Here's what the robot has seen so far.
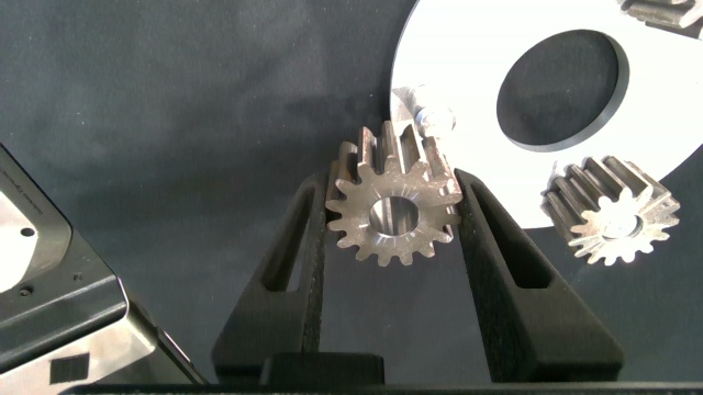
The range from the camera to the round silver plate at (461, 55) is 13.6 cm.
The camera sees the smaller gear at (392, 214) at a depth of 11.5 cm.
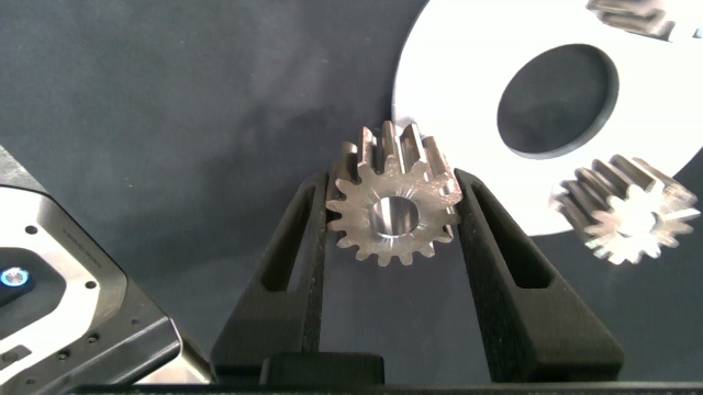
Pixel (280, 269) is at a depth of 8.6 cm.
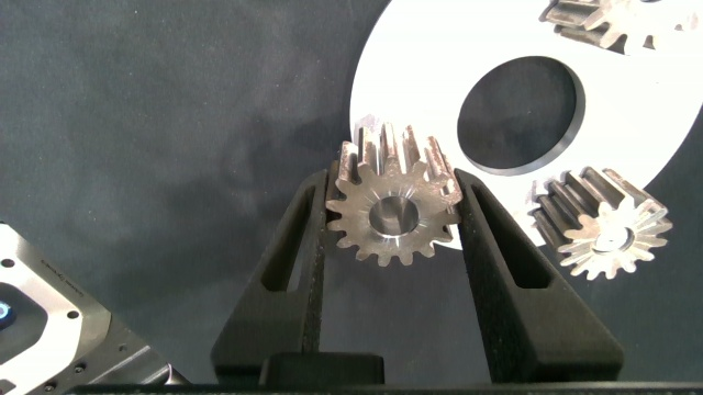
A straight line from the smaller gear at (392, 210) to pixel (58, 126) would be 16.0 cm long.
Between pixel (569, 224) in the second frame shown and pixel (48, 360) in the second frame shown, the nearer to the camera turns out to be pixel (569, 224) in the second frame shown.
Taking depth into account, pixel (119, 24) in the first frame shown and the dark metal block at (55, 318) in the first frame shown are 29.1 cm apart.
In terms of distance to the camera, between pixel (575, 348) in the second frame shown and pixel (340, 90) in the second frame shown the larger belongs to pixel (340, 90) in the second frame shown.
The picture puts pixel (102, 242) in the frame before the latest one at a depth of 21.2 cm.
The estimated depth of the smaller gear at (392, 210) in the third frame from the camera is 11.4 cm.
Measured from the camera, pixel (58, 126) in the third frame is 16.2 cm away.
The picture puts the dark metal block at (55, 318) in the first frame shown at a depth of 30.6 cm.
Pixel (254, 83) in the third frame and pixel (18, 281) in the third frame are 26.9 cm apart.
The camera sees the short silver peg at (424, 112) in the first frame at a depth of 13.2 cm.
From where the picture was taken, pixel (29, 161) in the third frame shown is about 17.2 cm away.
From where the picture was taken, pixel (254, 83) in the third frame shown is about 14.9 cm away.
